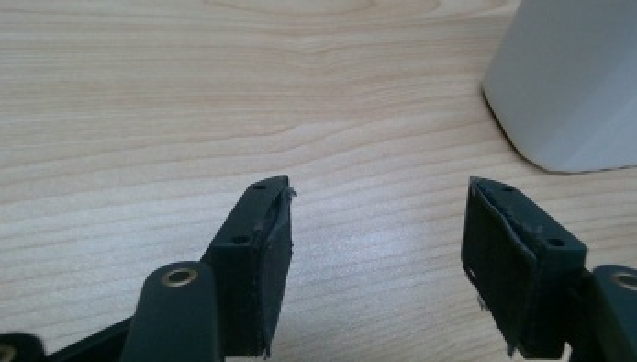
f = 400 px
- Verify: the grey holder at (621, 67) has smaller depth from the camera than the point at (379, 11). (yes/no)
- yes
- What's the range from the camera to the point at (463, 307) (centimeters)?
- 13.7 centimeters
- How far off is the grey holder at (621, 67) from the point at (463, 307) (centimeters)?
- 10.0 centimeters
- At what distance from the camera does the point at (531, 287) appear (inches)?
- 2.7 inches
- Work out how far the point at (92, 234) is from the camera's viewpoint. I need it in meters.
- 0.140 meters
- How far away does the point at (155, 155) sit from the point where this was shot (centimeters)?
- 16.1 centimeters
